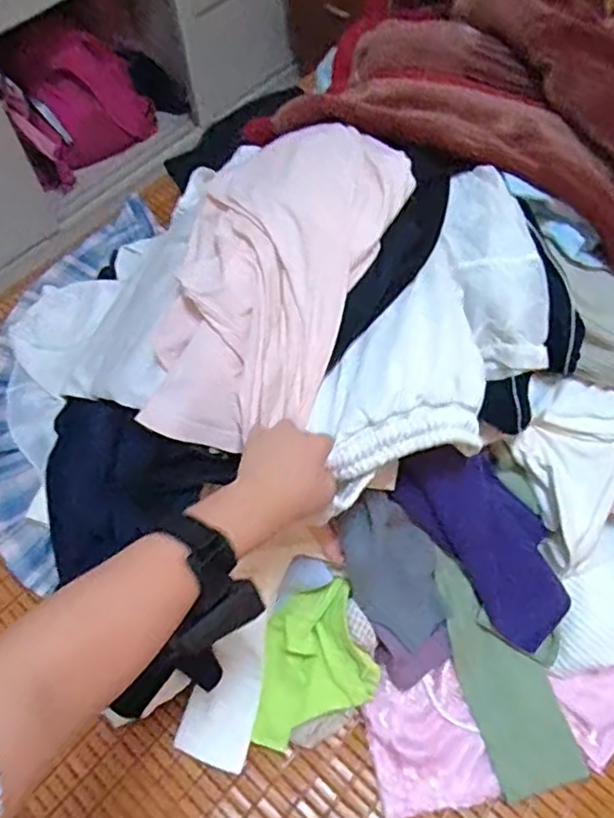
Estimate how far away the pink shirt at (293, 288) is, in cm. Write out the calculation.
Endpoints: (339, 124), (194, 444)
Actual size ≈ 37.1 cm
Size in the image = √((339 − 194)² + (444 − 124)²) = 351 px
Focal length ≈ 640 px
Depth = focal length × actual size ÷ size in the image = 640 × 37.1 ÷ 351 = 67.6 cm
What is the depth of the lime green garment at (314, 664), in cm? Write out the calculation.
Endpoints: (307, 590), (306, 745)
Actual size ≈ 17.6 cm
Size in the image = √((307 − 306)² + (745 − 590)²) = 155 px
Depth = focal length × actual size ÷ size in the image = 640 × 17.6 ÷ 155 = 72.7 cm
